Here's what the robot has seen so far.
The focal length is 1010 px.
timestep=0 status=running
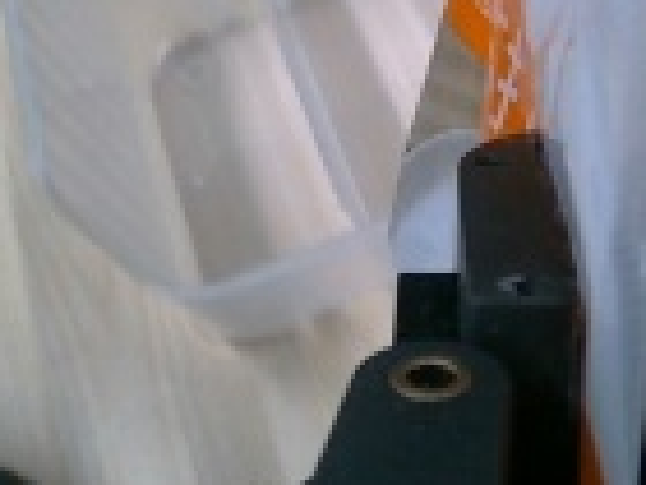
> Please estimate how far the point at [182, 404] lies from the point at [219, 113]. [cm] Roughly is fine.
10 centimetres
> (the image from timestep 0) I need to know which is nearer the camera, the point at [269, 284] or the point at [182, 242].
the point at [269, 284]
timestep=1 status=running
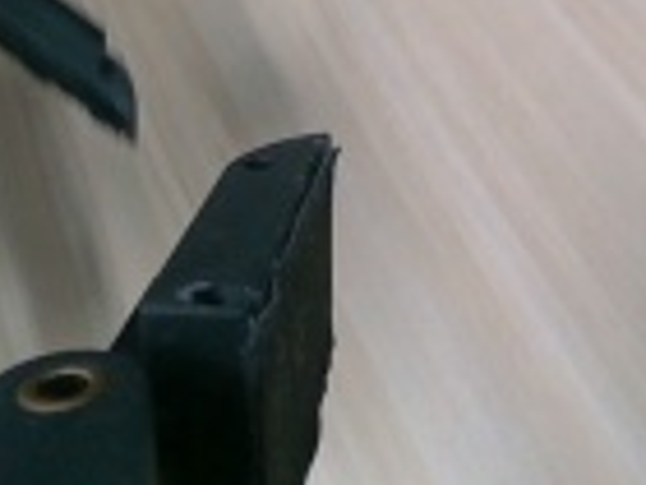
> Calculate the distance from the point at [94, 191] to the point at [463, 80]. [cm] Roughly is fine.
10 centimetres
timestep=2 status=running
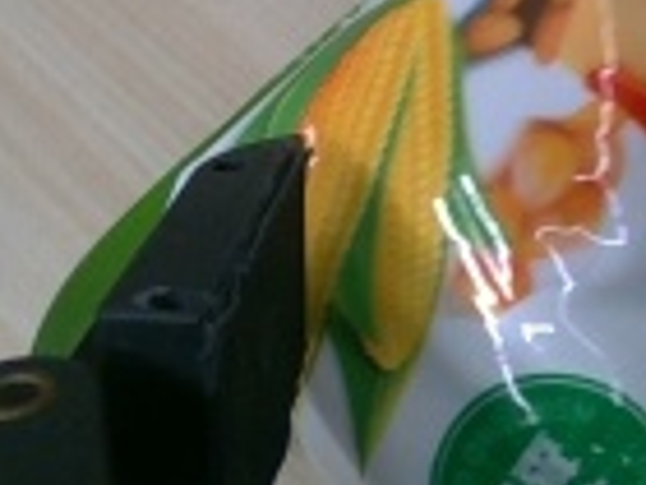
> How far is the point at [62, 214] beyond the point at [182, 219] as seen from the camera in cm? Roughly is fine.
8 centimetres
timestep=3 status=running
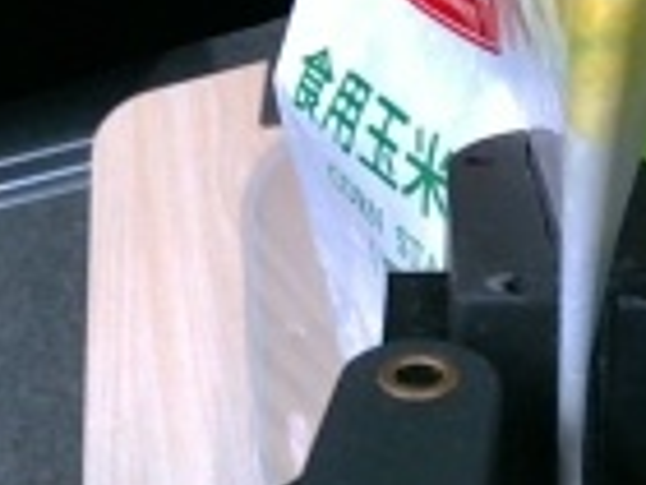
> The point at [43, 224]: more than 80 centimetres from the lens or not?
yes
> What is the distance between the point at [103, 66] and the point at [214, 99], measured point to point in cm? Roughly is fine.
73 centimetres
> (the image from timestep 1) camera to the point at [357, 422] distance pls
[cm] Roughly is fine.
21 centimetres
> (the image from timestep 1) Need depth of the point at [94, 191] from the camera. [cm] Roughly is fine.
28 centimetres
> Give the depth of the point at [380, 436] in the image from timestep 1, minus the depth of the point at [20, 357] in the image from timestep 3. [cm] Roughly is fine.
-97 centimetres
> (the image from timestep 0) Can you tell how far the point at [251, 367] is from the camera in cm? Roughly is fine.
31 centimetres
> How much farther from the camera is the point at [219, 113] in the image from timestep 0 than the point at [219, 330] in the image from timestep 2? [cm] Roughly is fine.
29 centimetres
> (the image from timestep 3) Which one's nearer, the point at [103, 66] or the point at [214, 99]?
the point at [214, 99]
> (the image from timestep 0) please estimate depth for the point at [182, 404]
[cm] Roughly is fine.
31 centimetres
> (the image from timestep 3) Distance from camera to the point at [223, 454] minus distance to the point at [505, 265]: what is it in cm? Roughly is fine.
26 centimetres
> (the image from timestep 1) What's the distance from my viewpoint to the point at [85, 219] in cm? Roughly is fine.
27 centimetres
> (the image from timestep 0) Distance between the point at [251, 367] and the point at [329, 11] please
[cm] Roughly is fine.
14 centimetres
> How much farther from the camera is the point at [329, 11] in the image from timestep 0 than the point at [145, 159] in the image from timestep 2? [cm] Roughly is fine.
20 centimetres
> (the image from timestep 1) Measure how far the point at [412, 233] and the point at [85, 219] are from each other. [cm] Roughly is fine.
9 centimetres
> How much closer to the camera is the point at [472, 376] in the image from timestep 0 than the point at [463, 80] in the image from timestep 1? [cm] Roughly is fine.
17 centimetres
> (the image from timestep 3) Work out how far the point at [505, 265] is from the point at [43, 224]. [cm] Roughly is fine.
123 centimetres
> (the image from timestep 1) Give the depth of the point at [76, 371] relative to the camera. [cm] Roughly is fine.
7 centimetres
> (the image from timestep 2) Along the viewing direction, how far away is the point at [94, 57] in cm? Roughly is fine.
18 centimetres
